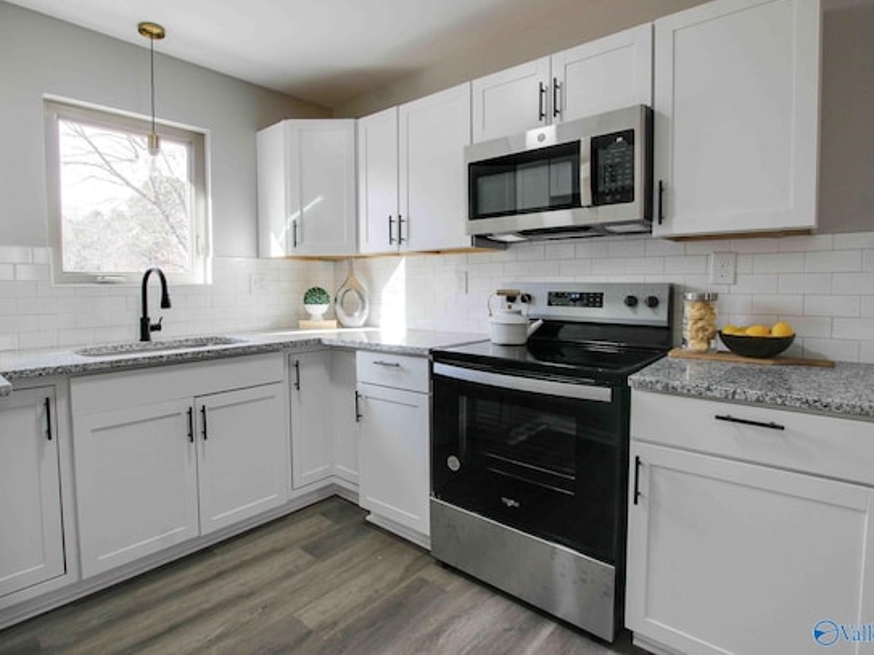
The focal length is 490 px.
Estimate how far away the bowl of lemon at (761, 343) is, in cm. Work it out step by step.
Endpoints: (719, 339), (795, 334)
True size ≈ 25.5 cm
Size in the image = √((795 − 719)² + (339 − 334)²) = 76 px
Distance = focal length × true size / size in the image = 490 × 25.5 / 76 = 164.4 cm
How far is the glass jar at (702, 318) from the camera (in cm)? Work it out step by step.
Endpoints: (700, 292), (700, 352)
True size ≈ 22.0 cm
Size in the image = 352 − 292 = 60 px
Distance = focal length × true size / size in the image = 490 × 22.0 / 60 = 179.7 cm
